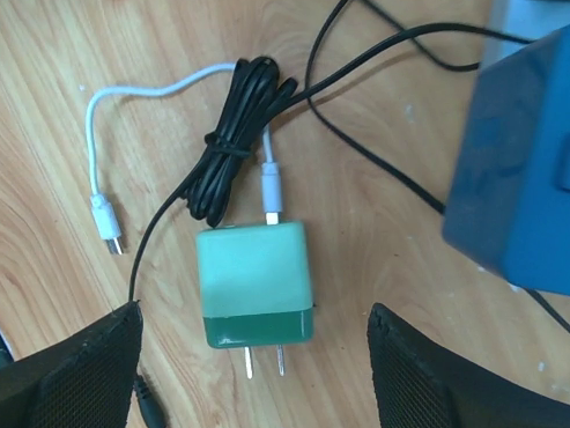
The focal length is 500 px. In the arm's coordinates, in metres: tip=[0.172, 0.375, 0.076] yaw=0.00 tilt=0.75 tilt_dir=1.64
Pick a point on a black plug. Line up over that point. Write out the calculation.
Black plug: at (154, 418)
Spot straight below the gripper: (263, 291)
Error right in the picture ≈ -0.050 m
Error up in the picture ≈ -0.062 m
Picture right, in the arm's axes = (cos(yaw), sin(yaw)) = (cos(0.00), sin(0.00)) = (1.000, 0.000)
Picture up, in the arm's axes = (-sin(yaw), cos(yaw)) = (0.000, 1.000)
Move = error right · picture right + error up · picture up = -0.050 · (1.000, 0.000) + (-0.062) · (0.000, 1.000) = (-0.050, -0.062) m
Goal = tip + move = (0.172, 0.375) + (-0.050, -0.062) = (0.122, 0.313) m
Length of the move = √((-0.050)² + (-0.062)²) = 0.080 m
Already lined up (within 0.02 m)? 0.080 ≥ 0.02, so no
